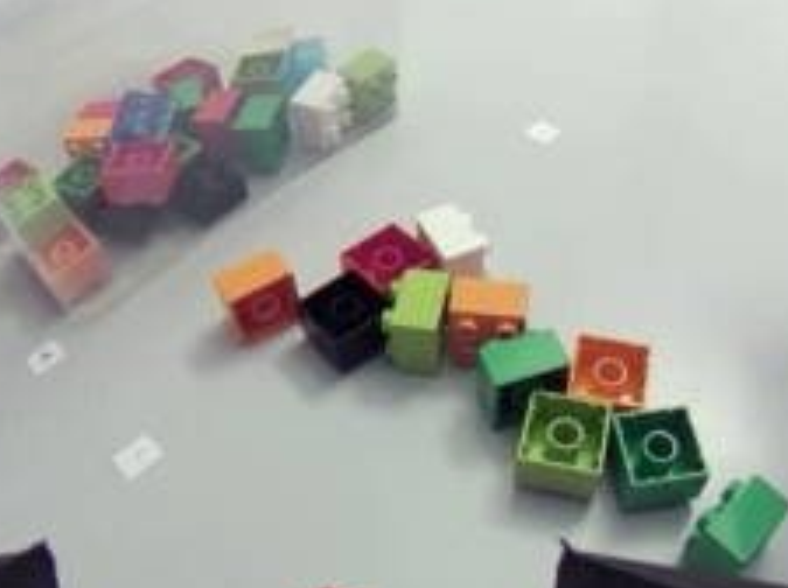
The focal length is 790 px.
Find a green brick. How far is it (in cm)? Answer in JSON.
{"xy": [527, 358], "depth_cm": 29.2}
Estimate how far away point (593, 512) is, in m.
0.282
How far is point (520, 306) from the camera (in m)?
0.308
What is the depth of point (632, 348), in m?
0.298
